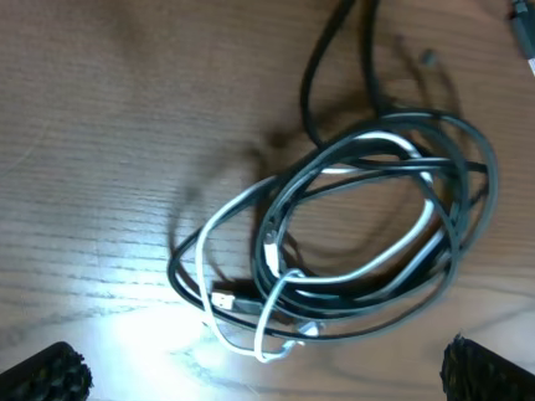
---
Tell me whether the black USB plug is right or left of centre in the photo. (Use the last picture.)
right
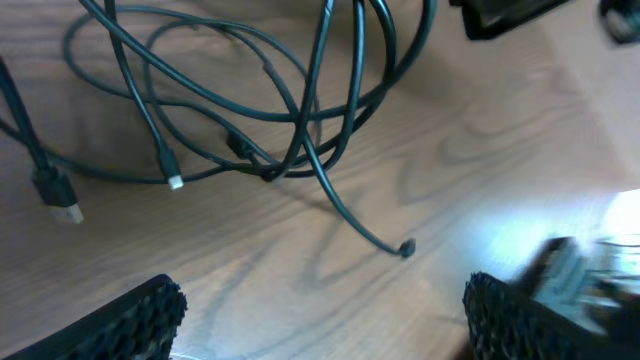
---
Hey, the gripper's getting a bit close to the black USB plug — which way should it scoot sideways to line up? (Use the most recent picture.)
left
